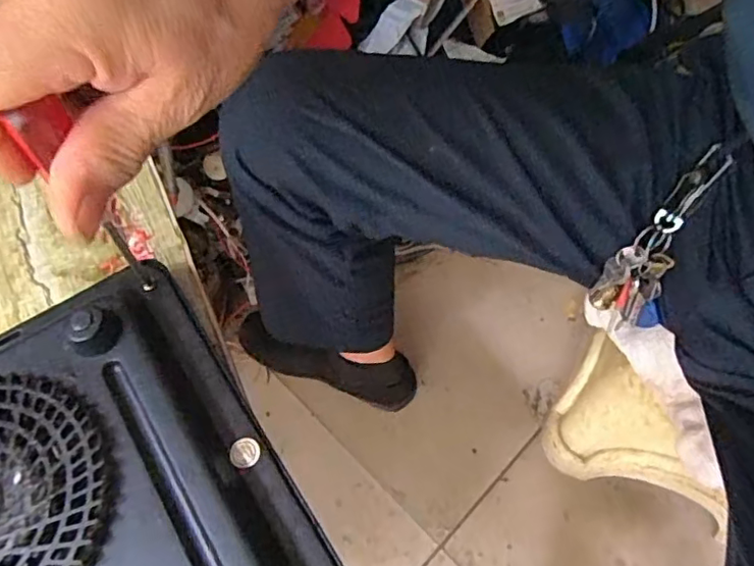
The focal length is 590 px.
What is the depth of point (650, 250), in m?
0.446
